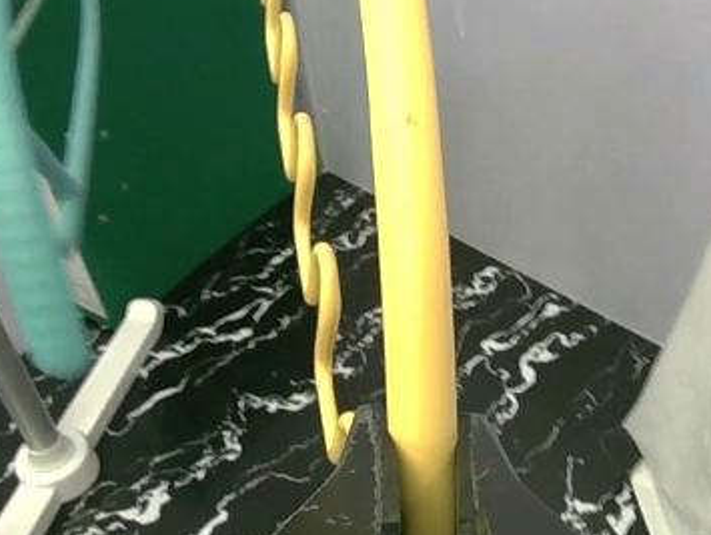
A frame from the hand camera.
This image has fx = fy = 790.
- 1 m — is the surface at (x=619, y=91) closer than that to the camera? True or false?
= true
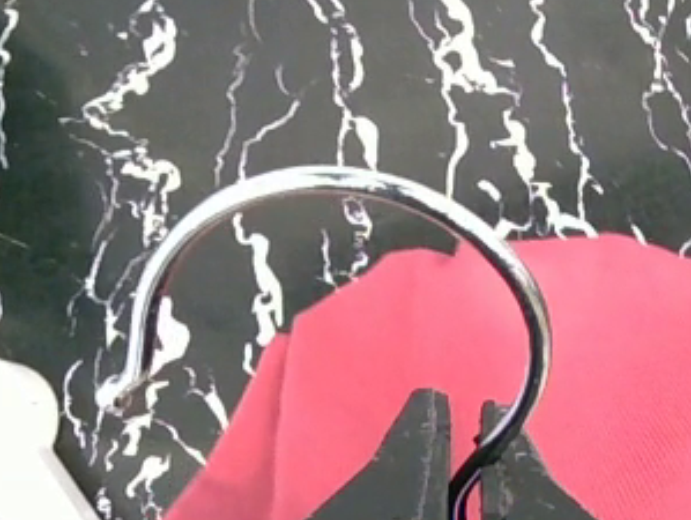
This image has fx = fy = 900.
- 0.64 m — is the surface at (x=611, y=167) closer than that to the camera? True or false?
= true
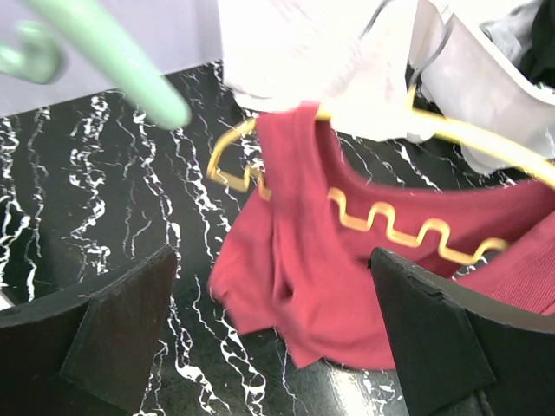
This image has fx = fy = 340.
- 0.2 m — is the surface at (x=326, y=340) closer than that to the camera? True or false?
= false
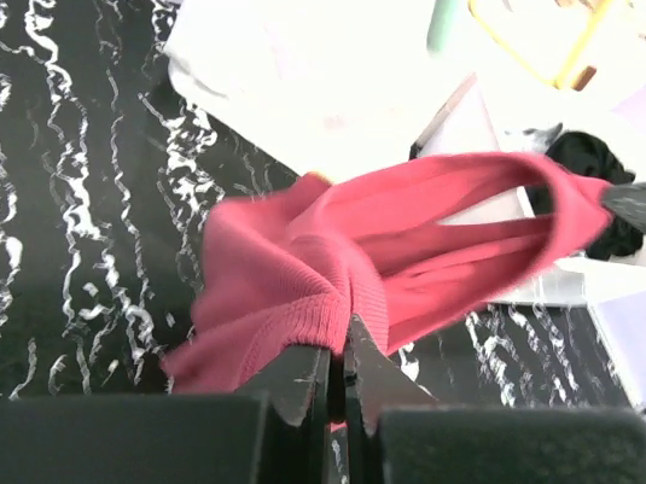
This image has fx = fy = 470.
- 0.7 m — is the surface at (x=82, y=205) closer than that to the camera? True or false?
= true
